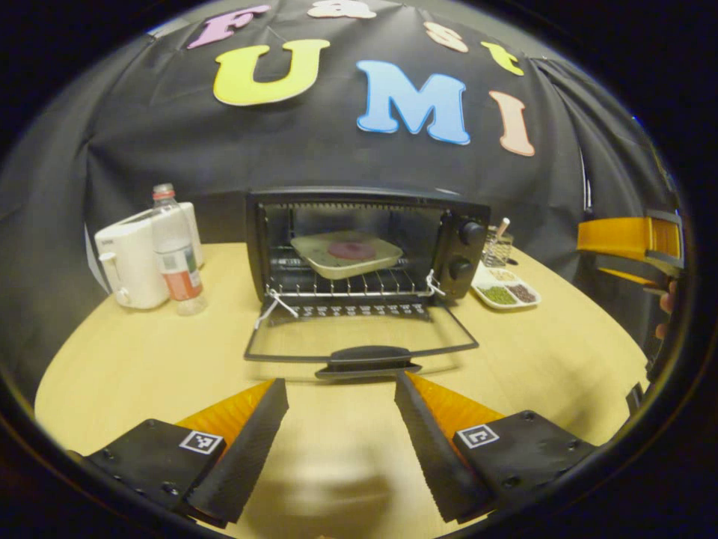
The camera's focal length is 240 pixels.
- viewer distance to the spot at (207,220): 600 millimeters.
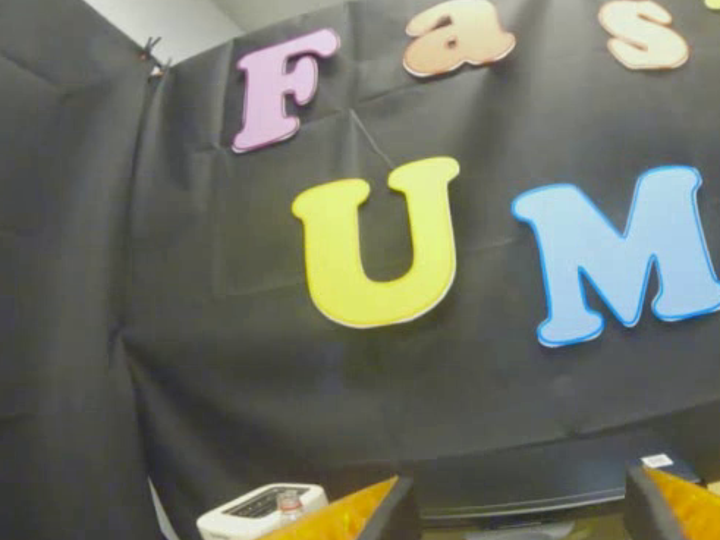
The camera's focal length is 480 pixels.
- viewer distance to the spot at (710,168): 700 millimeters.
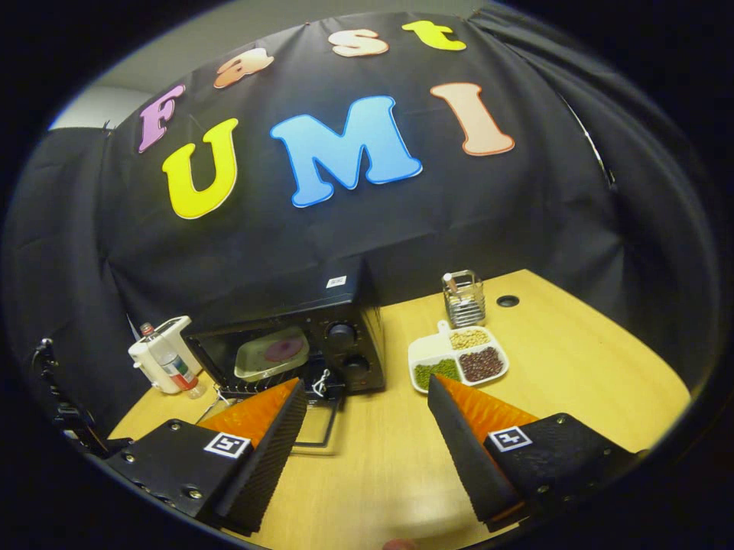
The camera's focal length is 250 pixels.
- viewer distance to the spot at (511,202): 541 millimeters.
